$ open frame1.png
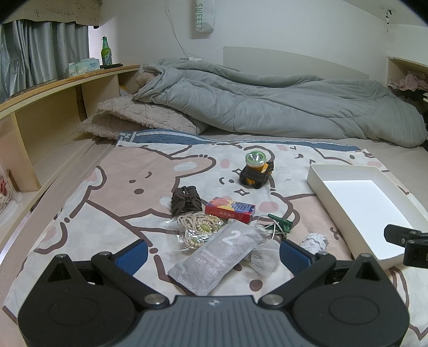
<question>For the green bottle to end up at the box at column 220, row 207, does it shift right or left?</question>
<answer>right</answer>
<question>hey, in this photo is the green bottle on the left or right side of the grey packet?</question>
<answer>left</answer>
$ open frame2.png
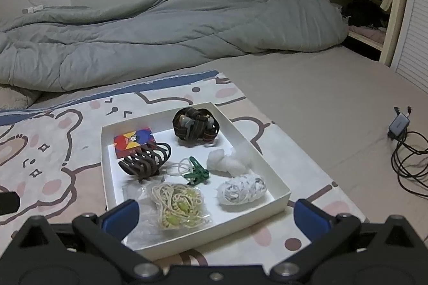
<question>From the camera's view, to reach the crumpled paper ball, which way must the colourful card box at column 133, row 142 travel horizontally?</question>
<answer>right</answer>
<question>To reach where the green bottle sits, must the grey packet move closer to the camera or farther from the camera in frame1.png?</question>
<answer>farther</answer>
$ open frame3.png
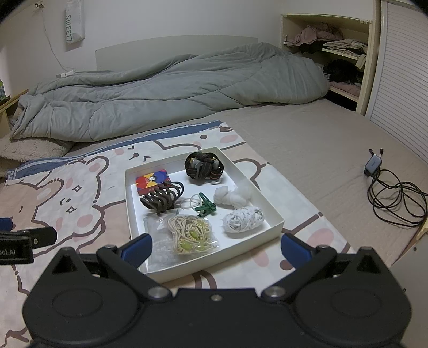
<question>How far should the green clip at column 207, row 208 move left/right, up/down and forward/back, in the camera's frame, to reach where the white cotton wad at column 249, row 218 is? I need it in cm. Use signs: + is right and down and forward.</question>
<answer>(8.2, 1.3, -5.1)</answer>
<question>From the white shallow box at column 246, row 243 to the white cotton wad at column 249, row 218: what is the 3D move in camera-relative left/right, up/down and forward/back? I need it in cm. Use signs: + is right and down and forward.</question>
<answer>(1.0, -3.9, 4.0)</answer>
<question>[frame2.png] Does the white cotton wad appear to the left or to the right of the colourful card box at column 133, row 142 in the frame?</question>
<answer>right</answer>
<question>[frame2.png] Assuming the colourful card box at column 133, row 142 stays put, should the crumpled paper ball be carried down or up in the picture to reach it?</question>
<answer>up</answer>
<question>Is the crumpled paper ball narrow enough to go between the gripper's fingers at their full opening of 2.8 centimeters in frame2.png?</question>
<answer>no</answer>
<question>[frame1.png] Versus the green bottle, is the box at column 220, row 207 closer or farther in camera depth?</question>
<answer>closer</answer>
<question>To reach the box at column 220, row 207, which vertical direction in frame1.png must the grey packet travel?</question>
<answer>up</answer>
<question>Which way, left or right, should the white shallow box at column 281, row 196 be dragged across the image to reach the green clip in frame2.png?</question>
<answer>left</answer>
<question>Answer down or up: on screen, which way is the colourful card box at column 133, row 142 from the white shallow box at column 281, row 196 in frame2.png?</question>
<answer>up</answer>
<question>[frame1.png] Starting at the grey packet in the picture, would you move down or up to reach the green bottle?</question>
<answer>up</answer>
